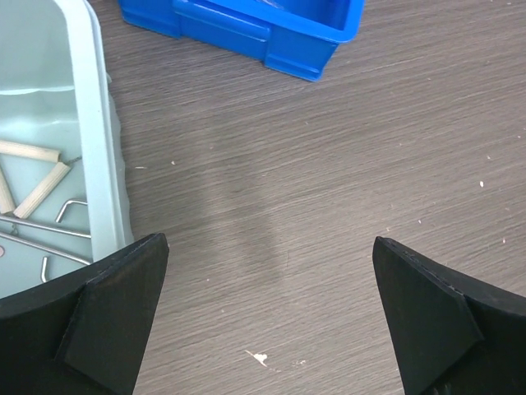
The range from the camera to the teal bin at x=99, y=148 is 6.8 inches.
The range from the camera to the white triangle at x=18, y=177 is 11.8 inches.
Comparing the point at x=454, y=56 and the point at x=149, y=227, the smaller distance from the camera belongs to the point at x=149, y=227.
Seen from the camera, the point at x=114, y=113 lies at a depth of 11.0 inches.
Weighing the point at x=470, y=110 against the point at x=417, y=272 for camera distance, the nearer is the point at x=417, y=272.
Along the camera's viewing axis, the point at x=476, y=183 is 13.9 inches out.
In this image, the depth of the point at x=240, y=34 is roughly 10.9 inches.
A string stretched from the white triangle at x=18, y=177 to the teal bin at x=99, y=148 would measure 7.0 inches.
